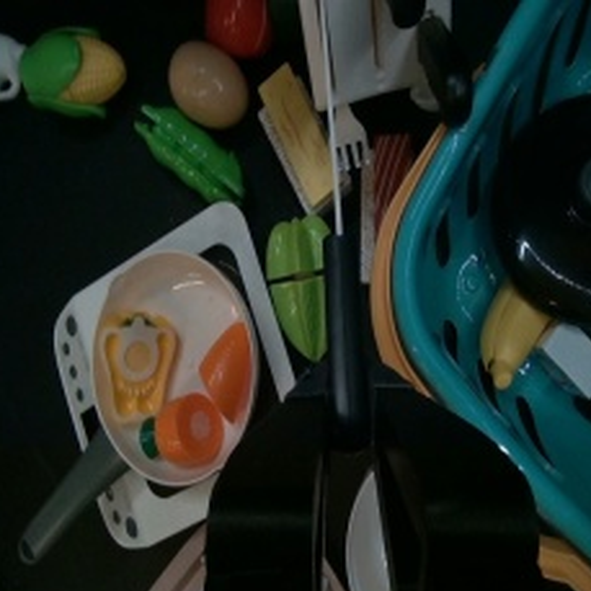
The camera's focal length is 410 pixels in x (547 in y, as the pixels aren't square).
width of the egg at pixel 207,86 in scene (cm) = 5
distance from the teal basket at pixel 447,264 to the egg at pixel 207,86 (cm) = 19
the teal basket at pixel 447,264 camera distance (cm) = 27
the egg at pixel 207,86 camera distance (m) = 0.27
